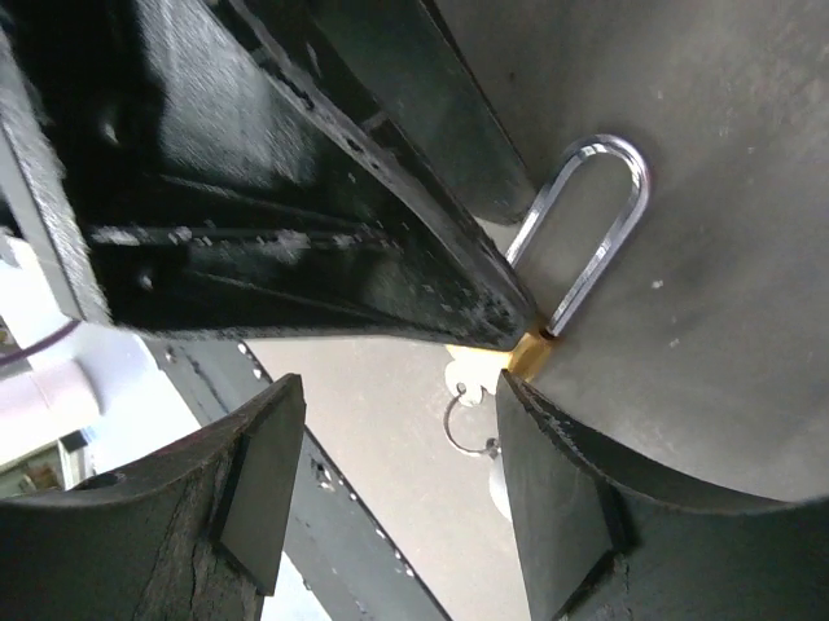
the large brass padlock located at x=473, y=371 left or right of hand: right
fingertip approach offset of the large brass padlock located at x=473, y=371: 12 millimeters
